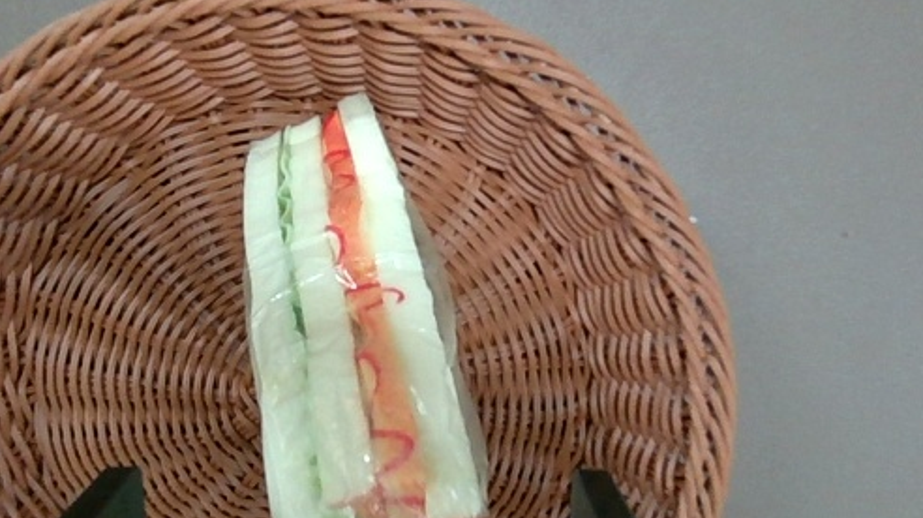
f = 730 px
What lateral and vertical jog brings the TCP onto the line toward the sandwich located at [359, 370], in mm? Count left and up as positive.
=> [2, 19]
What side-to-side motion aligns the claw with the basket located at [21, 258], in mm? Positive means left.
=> 134
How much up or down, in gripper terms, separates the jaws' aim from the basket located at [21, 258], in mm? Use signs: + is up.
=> 31
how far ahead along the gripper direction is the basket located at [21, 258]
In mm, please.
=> 111
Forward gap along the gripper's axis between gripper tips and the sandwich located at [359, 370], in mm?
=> 20
